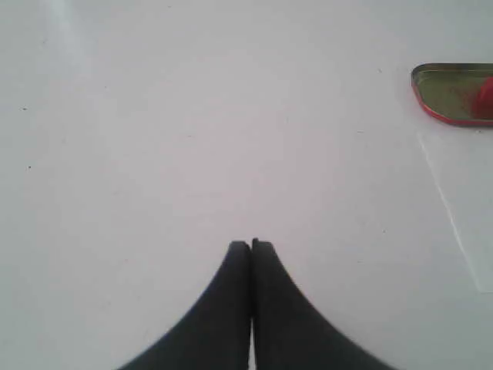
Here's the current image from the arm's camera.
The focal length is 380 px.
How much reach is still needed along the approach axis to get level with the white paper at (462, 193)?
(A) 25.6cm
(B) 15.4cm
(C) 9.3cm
B
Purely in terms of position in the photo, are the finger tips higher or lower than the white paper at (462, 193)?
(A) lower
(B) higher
A
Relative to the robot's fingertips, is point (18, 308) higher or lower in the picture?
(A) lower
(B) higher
A
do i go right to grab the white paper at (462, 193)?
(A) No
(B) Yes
B
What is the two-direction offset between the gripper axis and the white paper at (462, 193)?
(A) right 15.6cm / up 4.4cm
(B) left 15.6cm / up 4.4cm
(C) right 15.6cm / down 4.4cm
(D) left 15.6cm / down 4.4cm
C
